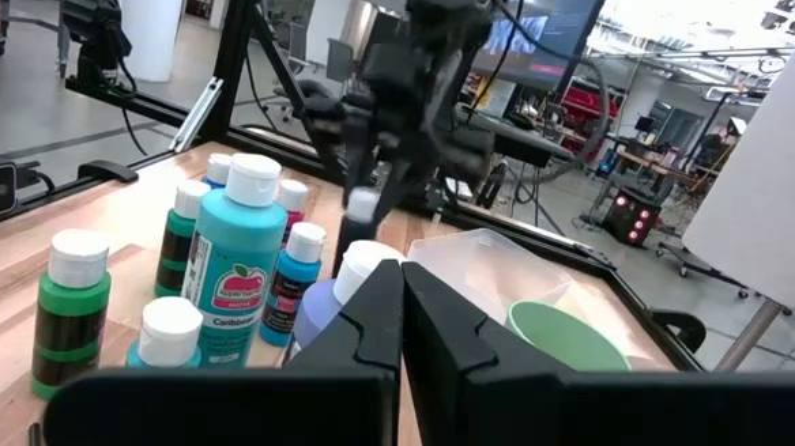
- Robot, how far forward along the tool axis is the white cap at column 79, row 246 from your fingertips?
- 4.5 inches or so.
- The white cap at column 79, row 246 sits on which side of the fingers, left or right?
- That's left.
- In 3D, how far are the fingertips from the taller teal paint bottle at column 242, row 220?
- Roughly 5.7 inches.
